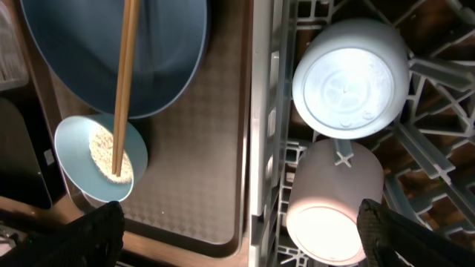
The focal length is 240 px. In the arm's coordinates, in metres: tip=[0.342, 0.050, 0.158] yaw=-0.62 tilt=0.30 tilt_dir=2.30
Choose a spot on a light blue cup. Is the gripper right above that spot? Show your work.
Light blue cup: at (73, 136)
Spot straight below the gripper: (267, 148)
Offset right in the image ≈ -0.263 m
Offset up in the image ≈ -0.049 m, ignoring height (the point only appears above the landing spot because of the viewpoint)
Image right, in the arm's axes = (cos(yaw), sin(yaw)) = (cos(-0.62), sin(-0.62)) = (0.814, -0.581)
Image up, in the arm's axes = (-sin(yaw), cos(yaw)) = (0.581, 0.814)
Move = offset right · image right + offset up · image up = -0.263 · (0.814, -0.581) + (-0.049) · (0.581, 0.814) = (-0.243, 0.113) m
New position = tip + move = (0.342, 0.050) + (-0.243, 0.113) = (0.099, 0.163) m
Length of the move = √((-0.243)² + 0.113²) = 0.268 m
Lined up (within 0.02 m)? 0.268 ≥ 0.02, so no
